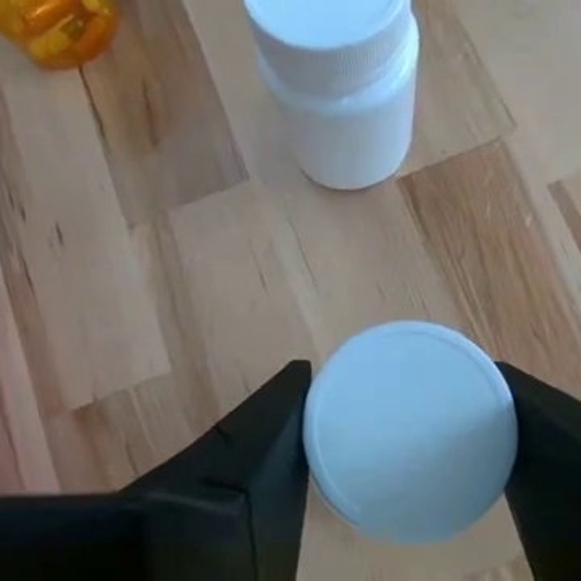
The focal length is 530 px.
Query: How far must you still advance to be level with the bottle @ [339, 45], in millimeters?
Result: Roughly 17 millimeters ahead of the tips.
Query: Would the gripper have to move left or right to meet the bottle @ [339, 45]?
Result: Left, that's it.
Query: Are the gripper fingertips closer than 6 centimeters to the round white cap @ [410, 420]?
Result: yes
